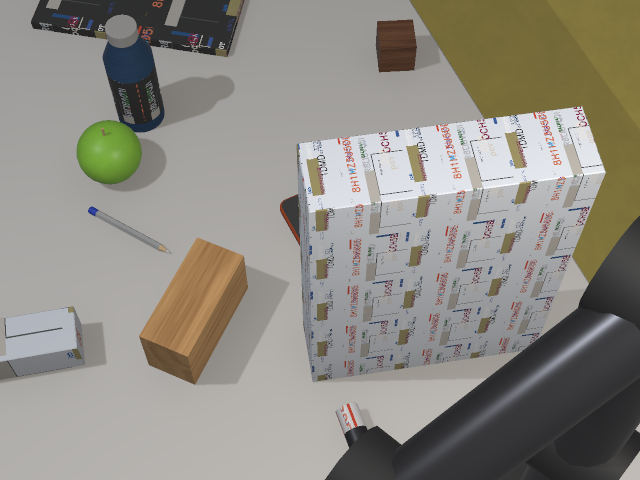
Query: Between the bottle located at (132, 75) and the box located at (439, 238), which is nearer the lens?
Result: box
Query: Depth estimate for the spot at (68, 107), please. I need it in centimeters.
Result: 114.7
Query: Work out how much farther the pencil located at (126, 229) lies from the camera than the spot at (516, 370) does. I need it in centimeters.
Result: 46.1
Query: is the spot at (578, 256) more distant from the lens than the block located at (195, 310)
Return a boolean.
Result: True
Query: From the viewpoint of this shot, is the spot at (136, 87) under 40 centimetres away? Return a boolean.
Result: False
